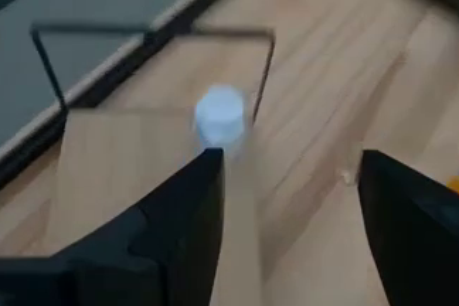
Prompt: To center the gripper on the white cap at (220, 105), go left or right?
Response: left

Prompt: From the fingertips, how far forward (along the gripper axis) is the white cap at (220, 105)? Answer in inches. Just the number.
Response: 11.1

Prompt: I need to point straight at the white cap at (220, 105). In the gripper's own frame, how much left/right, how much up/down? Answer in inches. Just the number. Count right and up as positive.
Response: (-1.7, -3.6)

